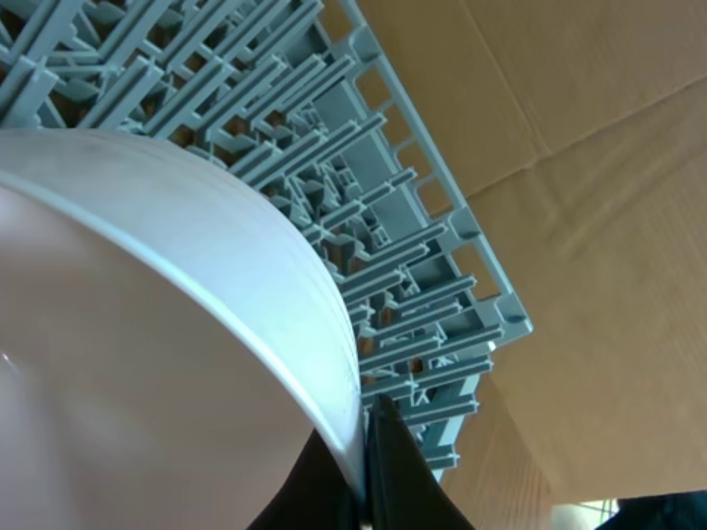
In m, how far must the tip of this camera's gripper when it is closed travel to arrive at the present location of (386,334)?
0.32

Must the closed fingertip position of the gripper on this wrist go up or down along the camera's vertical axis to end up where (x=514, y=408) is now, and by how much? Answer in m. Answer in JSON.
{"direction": "down", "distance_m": 0.146}

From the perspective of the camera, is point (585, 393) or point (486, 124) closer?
point (486, 124)

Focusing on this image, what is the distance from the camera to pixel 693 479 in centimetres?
53.5

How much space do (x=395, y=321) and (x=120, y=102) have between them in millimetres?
272

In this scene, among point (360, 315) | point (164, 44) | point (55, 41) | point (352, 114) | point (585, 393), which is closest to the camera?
point (55, 41)

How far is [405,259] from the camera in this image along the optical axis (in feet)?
1.27

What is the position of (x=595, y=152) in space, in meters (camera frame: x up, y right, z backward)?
(0.110, 0.237, -0.465)

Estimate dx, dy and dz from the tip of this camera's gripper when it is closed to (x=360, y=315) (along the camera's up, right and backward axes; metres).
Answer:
(-0.008, 0.006, -0.301)

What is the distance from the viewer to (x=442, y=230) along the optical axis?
456mm

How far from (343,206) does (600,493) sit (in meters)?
0.49

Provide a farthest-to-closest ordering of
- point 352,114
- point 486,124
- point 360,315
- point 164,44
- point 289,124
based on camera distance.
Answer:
point 486,124
point 352,114
point 289,124
point 360,315
point 164,44

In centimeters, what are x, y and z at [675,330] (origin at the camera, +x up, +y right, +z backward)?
(-6.7, 33.0, -48.9)

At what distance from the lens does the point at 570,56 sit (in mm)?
447

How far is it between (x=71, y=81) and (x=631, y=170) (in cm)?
46.6

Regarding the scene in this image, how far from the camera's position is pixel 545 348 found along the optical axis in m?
0.56

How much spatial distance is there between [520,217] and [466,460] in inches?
10.25

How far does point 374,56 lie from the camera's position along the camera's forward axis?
437 mm

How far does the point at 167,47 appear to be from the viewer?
0.33 metres

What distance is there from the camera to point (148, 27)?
0.28 m

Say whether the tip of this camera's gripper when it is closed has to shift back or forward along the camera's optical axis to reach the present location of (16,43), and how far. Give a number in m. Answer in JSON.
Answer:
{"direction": "forward", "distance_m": 0.139}

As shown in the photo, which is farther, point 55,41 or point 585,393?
point 585,393

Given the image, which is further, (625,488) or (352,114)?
(625,488)

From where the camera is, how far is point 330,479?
6.3cm

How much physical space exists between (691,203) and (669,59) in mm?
132

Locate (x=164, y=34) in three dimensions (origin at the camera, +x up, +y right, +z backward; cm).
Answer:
(16.7, -13.7, -34.2)

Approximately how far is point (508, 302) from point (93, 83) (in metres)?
0.39
